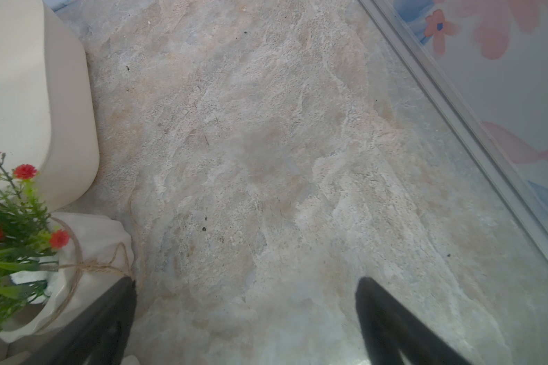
Teleop check — nudging the hand 70 mm forward, would it still be short of the red-blossomed pot at [89, 244]?
Answer:
yes
Identify whether the red-blossomed pot at [89, 244] is left or right of the gripper in the image.
Answer:
left
